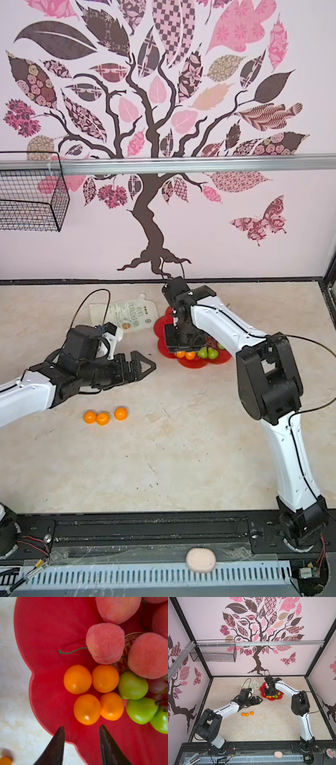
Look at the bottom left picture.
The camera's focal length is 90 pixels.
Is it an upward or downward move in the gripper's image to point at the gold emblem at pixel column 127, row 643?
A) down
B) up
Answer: B
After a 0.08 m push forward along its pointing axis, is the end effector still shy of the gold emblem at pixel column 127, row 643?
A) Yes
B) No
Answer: B
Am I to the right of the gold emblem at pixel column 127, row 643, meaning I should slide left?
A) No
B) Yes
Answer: A
